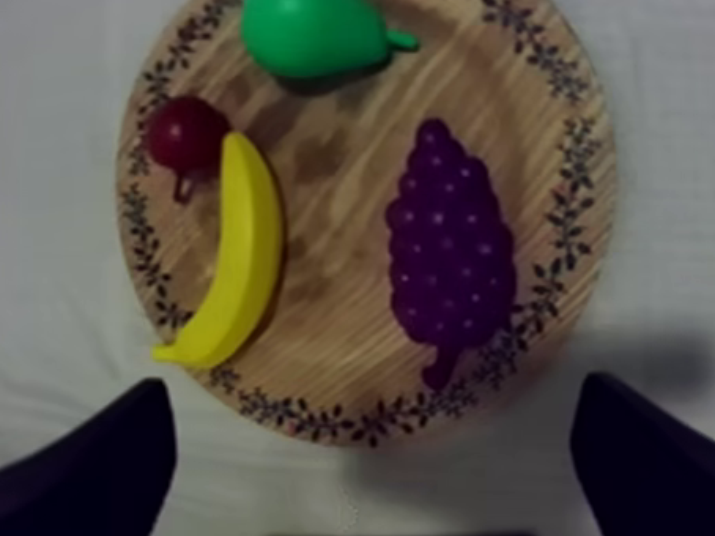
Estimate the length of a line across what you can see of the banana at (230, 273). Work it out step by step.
Physical size ≈ 13.9 cm
Endpoints: (198, 371), (267, 163)
Apparent size = √((267 - 198)² + (371 - 163)²) = 219 px
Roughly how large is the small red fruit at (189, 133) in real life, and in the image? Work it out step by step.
Physical size ≈ 4.6 cm
Endpoints: (168, 167), (208, 105)
Apparent size = √((208 - 168)² + (167 - 105)²) = 74 px
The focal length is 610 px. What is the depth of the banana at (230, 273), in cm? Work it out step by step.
Distance = focal length · physical size / apparent size = 610 · 13.9 / 219 = 38.7 cm
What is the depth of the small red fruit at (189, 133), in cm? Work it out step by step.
Distance = focal length · physical size / apparent size = 610 · 4.6 / 74 = 37.9 cm
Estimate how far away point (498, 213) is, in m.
0.310
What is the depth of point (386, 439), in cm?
36.0
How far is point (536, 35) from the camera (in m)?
0.312
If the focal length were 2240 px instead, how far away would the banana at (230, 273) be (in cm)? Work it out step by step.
Distance = focal length · physical size / apparent size = 2240 · 13.9 / 219 = 142.2 cm
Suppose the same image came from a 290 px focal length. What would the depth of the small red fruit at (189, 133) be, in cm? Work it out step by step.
Distance = focal length · physical size / apparent size = 290 · 4.6 / 74 = 18.0 cm
